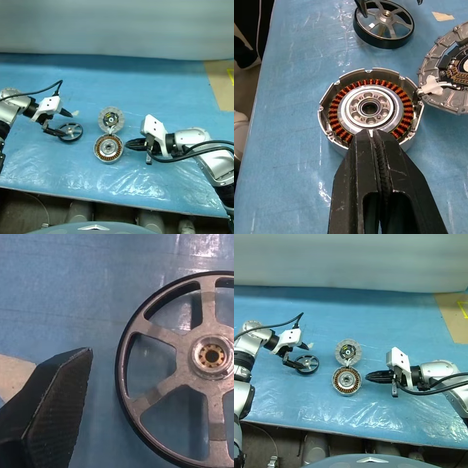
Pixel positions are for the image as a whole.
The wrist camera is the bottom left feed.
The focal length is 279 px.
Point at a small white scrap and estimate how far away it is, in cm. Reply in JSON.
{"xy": [8, 372], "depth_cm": 14.2}
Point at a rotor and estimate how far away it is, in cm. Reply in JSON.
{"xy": [218, 372], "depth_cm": 10.8}
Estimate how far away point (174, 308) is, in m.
0.144
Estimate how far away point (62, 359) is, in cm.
8.4
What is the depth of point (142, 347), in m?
0.139
